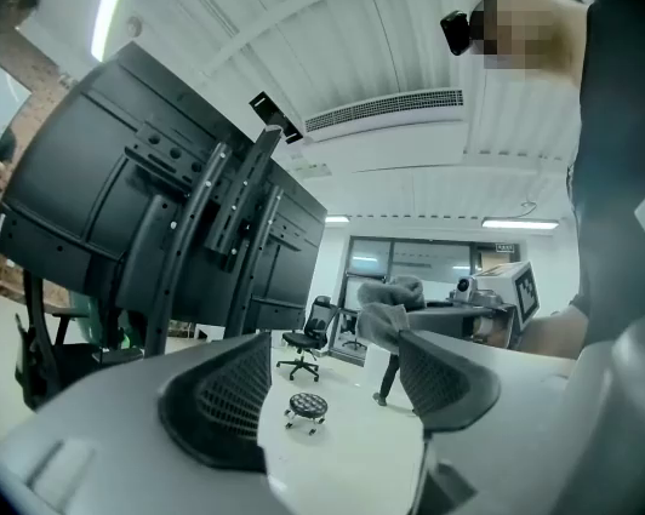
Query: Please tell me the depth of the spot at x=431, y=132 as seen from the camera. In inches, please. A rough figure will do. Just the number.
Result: 47
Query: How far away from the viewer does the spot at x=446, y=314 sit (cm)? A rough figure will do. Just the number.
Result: 14
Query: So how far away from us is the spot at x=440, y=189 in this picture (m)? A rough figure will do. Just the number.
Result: 2.31
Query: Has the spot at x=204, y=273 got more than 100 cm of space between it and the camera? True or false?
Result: false
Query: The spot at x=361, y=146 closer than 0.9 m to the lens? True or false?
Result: false
